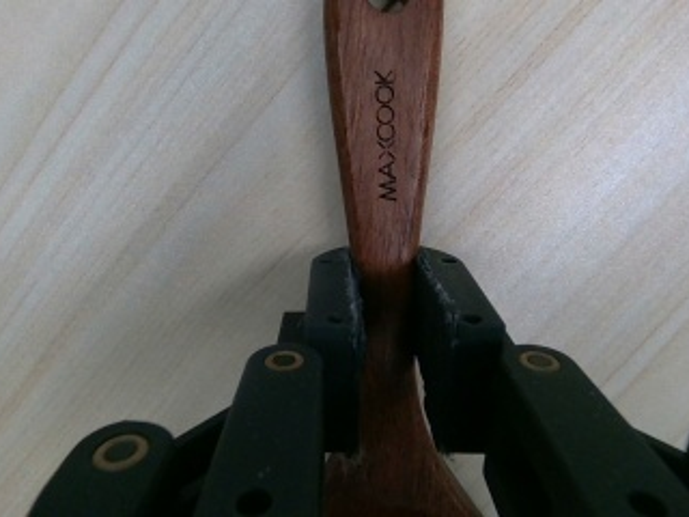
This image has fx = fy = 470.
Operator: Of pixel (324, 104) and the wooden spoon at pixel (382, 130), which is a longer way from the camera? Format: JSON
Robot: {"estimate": "pixel (324, 104)"}
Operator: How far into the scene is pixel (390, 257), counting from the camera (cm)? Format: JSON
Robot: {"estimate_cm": 8.7}
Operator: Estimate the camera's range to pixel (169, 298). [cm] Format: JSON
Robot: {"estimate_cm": 11.4}
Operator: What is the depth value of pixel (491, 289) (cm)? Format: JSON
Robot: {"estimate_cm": 11.3}
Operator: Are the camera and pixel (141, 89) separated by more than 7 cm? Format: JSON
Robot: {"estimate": true}
